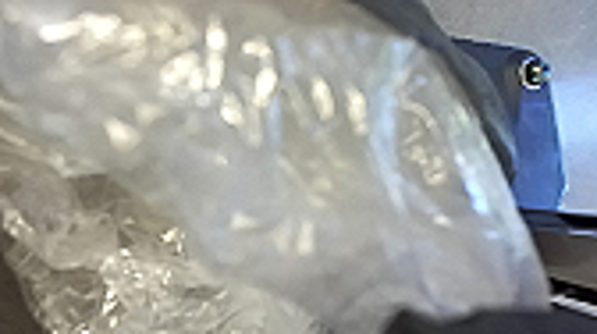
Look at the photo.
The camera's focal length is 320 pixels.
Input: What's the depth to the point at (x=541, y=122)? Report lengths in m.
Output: 0.572 m.
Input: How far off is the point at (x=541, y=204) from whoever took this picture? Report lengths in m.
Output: 0.545 m.
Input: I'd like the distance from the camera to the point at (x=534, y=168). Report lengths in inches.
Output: 21.9 in.
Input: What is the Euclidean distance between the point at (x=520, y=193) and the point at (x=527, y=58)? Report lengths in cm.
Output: 23.7 cm.
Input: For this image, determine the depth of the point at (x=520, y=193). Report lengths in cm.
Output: 53.9 cm.
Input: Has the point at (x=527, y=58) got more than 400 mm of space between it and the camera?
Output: Yes.
